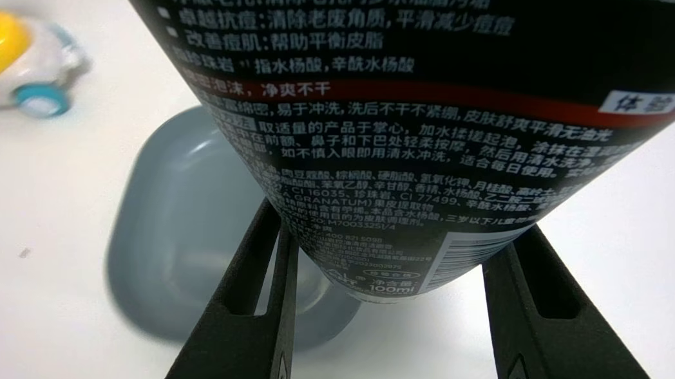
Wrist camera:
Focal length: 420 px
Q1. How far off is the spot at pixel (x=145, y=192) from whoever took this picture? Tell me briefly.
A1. Roughly 23.5 cm.

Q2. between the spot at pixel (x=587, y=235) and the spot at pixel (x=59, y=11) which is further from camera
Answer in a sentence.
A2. The spot at pixel (x=59, y=11), it's more distant.

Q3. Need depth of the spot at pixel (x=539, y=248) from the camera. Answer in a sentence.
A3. Its depth is about 9.8 cm.

